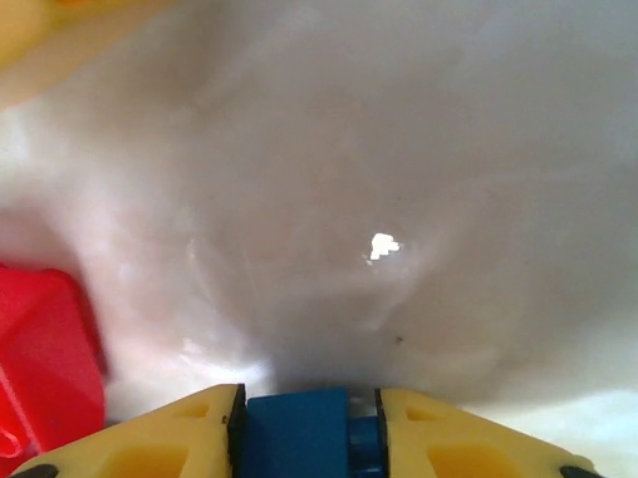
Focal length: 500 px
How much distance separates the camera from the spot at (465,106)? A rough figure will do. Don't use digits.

Six centimetres

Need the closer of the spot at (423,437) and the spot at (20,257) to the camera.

The spot at (423,437)

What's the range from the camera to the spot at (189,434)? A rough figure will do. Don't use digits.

Seven centimetres

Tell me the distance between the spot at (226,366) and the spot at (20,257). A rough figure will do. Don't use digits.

Five centimetres

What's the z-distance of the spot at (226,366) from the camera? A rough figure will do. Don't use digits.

Ten centimetres

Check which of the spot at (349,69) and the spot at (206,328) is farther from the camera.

The spot at (206,328)

